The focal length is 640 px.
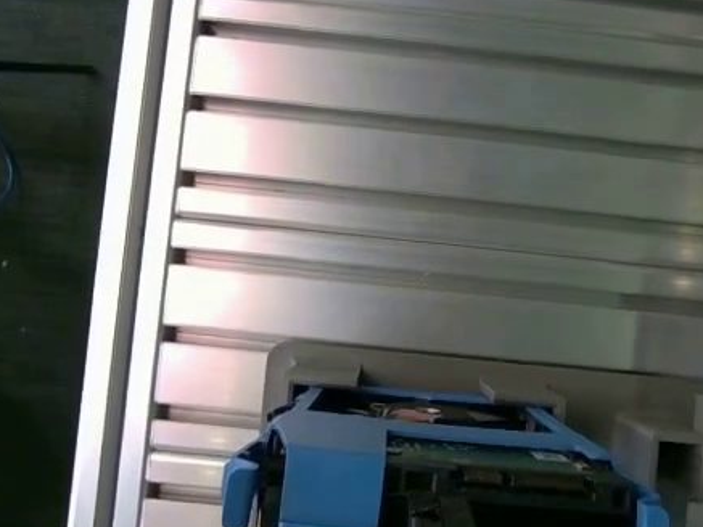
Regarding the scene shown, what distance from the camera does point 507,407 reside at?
299mm

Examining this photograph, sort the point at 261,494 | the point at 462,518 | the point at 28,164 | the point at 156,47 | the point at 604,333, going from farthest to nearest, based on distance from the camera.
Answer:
1. the point at 28,164
2. the point at 156,47
3. the point at 604,333
4. the point at 261,494
5. the point at 462,518

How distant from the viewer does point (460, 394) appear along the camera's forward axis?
0.306 m

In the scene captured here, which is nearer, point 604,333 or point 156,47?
point 604,333

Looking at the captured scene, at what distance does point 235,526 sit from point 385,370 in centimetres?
16.7

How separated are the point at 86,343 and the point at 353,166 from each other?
1.007 metres

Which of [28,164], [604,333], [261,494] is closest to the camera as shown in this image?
[261,494]

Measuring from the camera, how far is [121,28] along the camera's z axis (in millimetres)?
1215

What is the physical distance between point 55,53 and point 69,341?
1.756ft

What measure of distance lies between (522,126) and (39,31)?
1181 mm

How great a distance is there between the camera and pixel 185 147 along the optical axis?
33.6 centimetres

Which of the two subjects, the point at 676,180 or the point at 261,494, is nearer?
the point at 261,494

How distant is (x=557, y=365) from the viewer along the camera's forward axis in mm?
320

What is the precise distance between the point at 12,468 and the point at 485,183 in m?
1.175

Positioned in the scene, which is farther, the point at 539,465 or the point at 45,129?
the point at 45,129

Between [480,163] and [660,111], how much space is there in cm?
10.0

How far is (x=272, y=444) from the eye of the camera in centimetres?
18.5

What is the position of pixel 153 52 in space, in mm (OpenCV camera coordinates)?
(-102, -110, 339)

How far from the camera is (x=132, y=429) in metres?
0.330

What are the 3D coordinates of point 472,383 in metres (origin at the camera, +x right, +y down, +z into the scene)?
(0.061, 0.061, 0.317)

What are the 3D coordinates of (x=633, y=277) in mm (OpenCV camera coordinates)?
(146, 7, 319)

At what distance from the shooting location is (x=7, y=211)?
3.997 feet

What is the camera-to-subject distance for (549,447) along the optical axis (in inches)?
7.89
